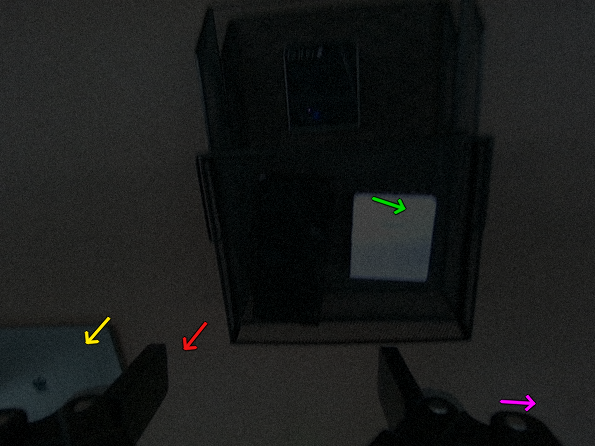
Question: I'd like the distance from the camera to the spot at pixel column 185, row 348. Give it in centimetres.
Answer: 57.2 cm

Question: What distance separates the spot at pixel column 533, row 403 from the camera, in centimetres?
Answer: 55.6 cm

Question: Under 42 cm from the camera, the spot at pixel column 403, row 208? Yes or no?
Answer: yes

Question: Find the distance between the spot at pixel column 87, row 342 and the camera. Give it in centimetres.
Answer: 57.4 cm

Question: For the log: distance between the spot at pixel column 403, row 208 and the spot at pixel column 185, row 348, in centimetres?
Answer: 42.7 cm

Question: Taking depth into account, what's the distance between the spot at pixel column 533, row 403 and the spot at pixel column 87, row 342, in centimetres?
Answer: 71.1 cm

